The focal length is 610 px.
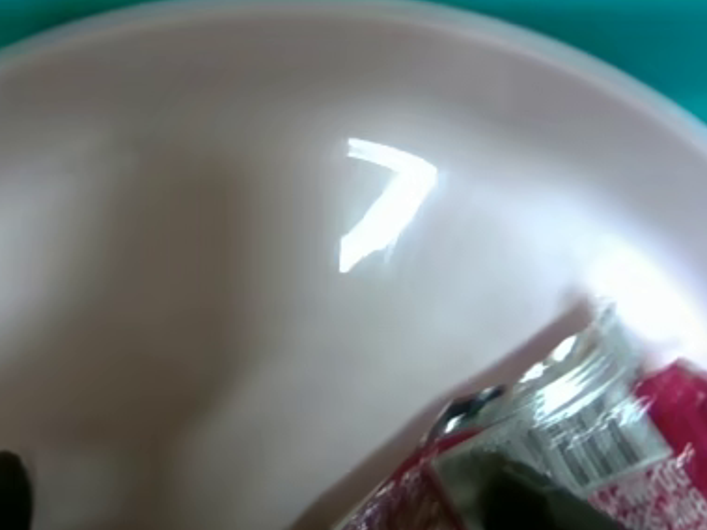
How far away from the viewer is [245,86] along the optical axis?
87 millimetres

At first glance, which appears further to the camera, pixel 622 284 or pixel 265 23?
pixel 622 284

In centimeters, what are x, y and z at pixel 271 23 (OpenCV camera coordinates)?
(-1.1, -3.3, 8.2)

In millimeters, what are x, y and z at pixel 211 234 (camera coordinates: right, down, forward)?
(-23, -5, 95)

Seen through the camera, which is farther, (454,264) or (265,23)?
(454,264)

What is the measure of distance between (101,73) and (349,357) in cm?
5.9

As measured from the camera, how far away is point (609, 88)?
89 millimetres

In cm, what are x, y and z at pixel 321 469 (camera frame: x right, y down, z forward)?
(-0.6, 3.5, 10.4)

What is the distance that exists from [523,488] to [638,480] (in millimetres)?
20

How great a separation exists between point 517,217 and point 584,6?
33mm

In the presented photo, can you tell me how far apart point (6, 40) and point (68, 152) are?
0.063 ft

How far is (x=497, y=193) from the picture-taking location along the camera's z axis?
9.9 centimetres

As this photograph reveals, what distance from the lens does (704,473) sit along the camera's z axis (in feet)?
0.316

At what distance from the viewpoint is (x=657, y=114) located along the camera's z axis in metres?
0.091

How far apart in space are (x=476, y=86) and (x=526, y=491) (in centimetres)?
5.7

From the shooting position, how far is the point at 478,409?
0.323ft

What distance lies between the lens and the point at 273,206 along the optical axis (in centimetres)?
9.6

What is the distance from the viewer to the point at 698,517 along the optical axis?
0.314 ft

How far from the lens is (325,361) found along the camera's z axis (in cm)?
10.2
